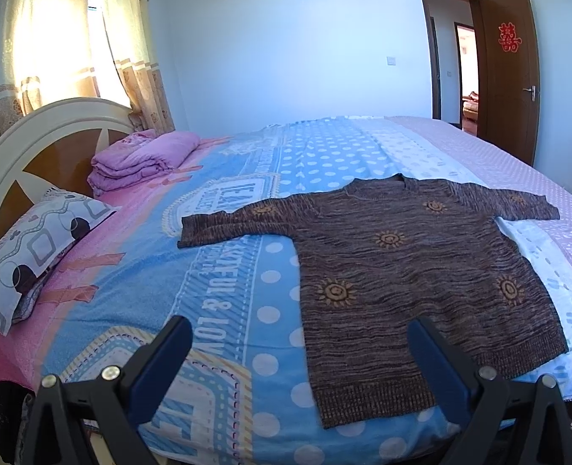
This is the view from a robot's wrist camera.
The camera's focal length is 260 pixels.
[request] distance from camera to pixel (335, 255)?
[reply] 406 mm.
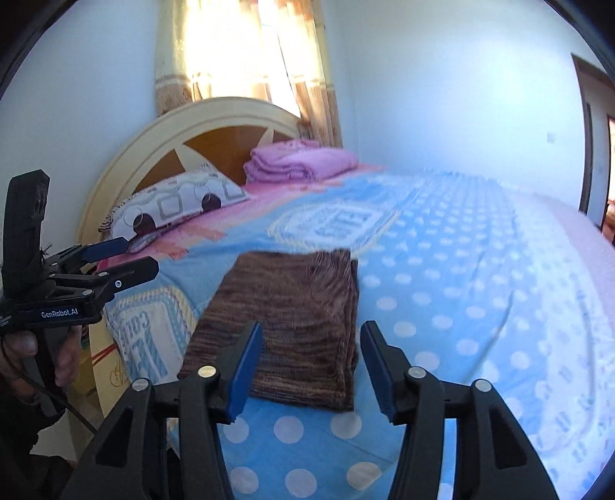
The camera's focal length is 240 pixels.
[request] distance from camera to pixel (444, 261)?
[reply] 396 mm.
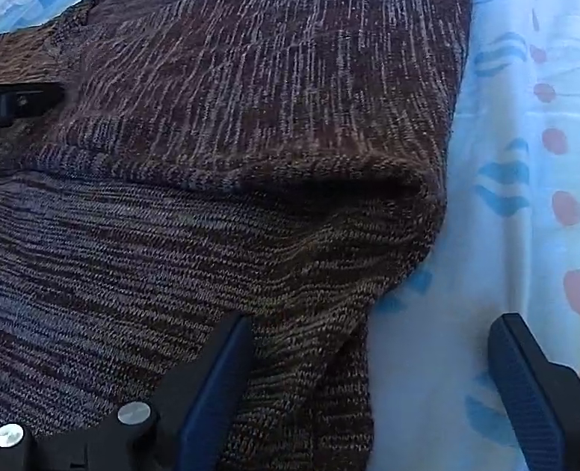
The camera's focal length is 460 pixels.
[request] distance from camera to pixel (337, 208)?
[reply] 136 mm.
